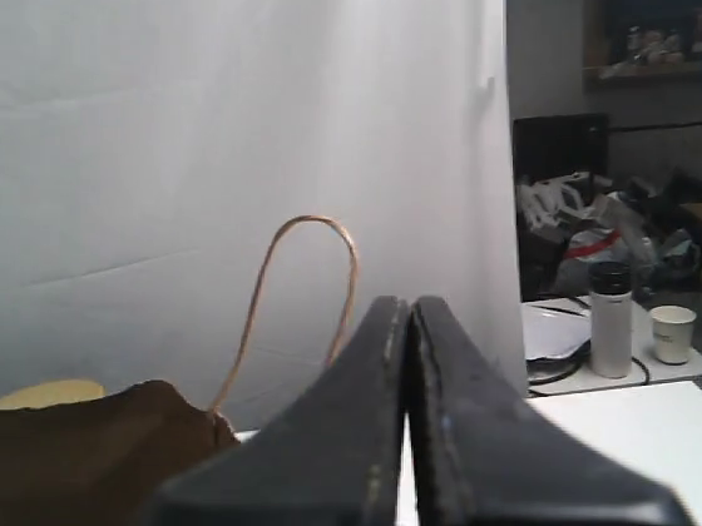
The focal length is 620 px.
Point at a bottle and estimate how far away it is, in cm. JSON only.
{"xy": [611, 278], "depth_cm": 101.0}
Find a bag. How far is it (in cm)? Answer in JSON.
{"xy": [82, 464], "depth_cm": 31.0}
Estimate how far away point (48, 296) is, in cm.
90.5
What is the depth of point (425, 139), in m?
0.863
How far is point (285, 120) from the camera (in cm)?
87.4
